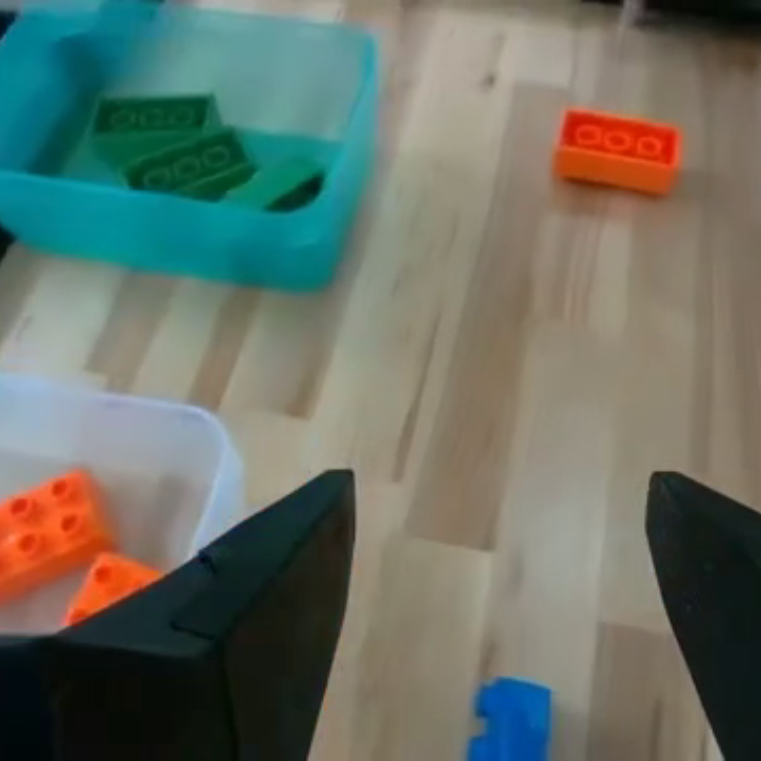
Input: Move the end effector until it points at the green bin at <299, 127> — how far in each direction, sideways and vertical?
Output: left 9.9 centimeters / up 6.1 centimeters
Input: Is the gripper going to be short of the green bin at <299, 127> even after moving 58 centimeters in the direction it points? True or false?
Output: false
